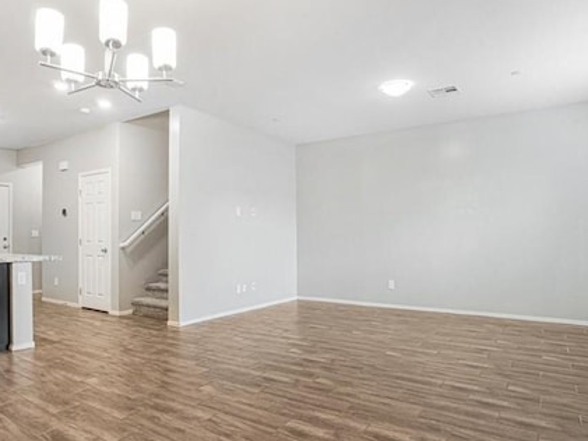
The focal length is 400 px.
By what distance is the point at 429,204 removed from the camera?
6.31m

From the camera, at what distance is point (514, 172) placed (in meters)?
5.77

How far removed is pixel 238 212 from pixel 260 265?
101 centimetres

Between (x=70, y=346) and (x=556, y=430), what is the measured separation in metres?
4.08

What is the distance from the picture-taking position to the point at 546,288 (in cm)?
555

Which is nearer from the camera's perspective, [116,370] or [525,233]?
[116,370]

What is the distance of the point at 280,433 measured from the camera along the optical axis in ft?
7.42

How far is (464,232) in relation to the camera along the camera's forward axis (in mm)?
6050

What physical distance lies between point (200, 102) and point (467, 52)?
9.73 ft

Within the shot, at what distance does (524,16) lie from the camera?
10.7 ft

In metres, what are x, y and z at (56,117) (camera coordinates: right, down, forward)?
(-3.39, -1.46, 5.42)

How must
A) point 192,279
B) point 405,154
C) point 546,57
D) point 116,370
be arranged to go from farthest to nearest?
point 405,154 > point 192,279 > point 546,57 > point 116,370

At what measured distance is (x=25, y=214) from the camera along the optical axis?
750 centimetres

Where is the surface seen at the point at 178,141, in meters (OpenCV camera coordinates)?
(-1.50, -1.01, 5.02)

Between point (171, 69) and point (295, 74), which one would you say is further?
point (295, 74)

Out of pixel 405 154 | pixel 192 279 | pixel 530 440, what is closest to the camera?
pixel 530 440

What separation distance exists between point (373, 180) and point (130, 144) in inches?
154

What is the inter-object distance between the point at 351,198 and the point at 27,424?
5.61 metres

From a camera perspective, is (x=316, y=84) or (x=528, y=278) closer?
(x=316, y=84)

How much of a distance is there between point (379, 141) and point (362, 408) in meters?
4.89

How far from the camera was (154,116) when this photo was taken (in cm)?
558

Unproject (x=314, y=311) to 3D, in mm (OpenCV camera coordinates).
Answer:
(290, 1391, 6082)

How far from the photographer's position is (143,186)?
6.07 m
